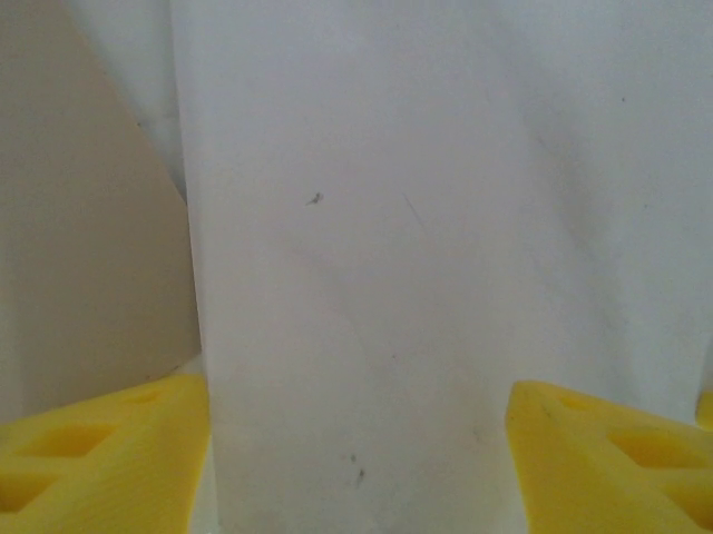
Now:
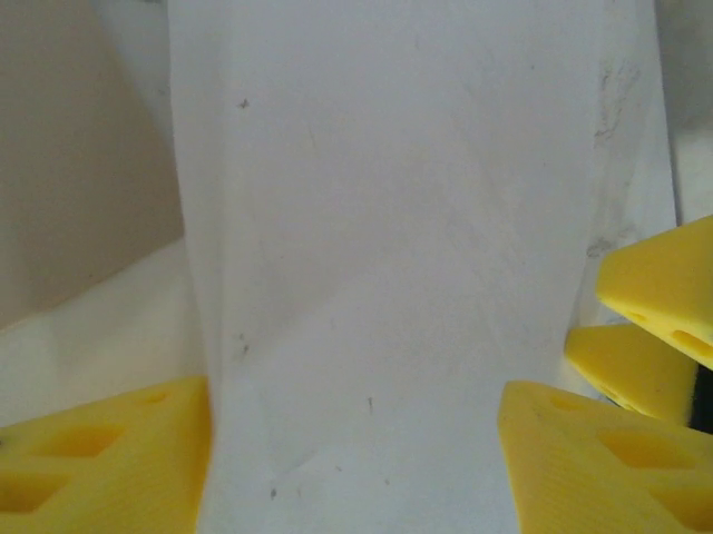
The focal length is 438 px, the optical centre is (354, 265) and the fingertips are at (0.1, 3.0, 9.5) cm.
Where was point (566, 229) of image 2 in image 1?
[686, 272]
